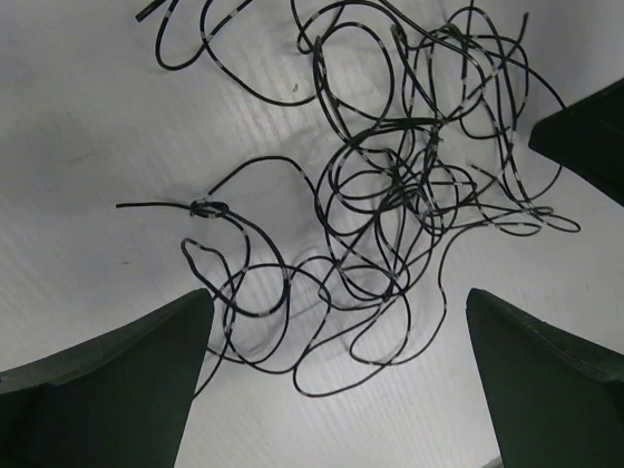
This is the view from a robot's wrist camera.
The axial distance from the jaws to the small knot @ (x=210, y=208) is 4 centimetres.
Taken left-right from the claw, the small knot @ (x=210, y=208) is located 5 centimetres to the left.
